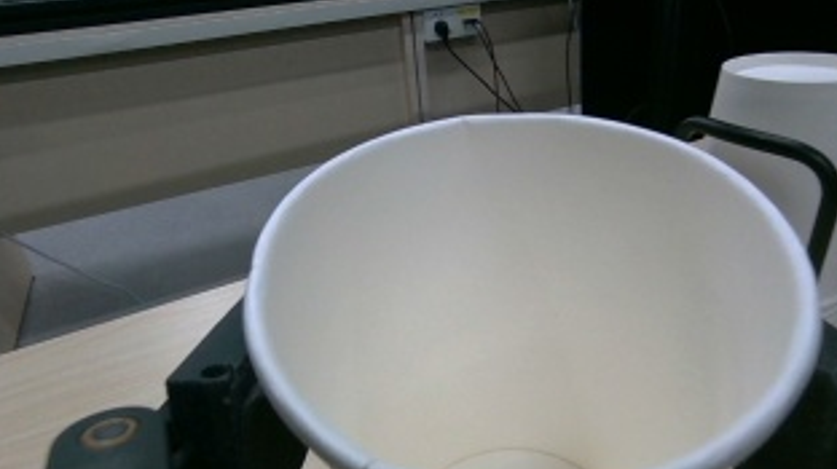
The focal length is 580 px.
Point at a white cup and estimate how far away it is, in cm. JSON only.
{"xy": [535, 325], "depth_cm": 10.7}
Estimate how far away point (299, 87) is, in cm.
146.6
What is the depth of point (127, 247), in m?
1.890
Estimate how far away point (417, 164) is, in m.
0.090
